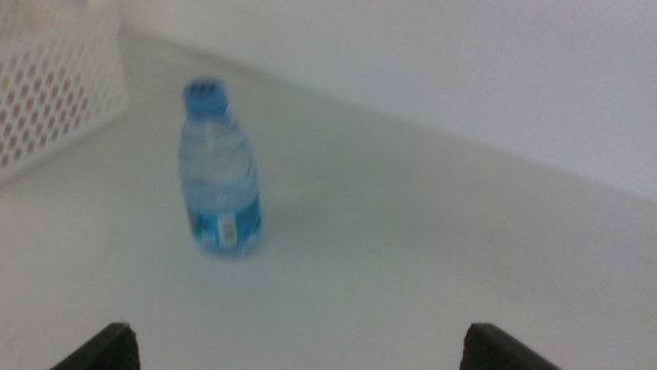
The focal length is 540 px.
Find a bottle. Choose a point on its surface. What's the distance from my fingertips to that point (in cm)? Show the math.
Where the fingertips would meet: at (303, 359), depth ~ 11.9 cm
Bottle: at (217, 162), depth ~ 41.2 cm
Forward = object depth - fingertip depth = 41.2 - 11.9 = 29.3 cm
Right of the fingertips ~ -5.0 cm
Down from the fingertips ~ -7.2 cm
Distance = sqrt(forward**2 + right**2 + down**2) = sqrt(29.3**2 + (-5.0)**2 + (-7.2)**2) = 30.6 cm
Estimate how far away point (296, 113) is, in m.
0.67
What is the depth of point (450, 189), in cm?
55.5
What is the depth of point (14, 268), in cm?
49.4
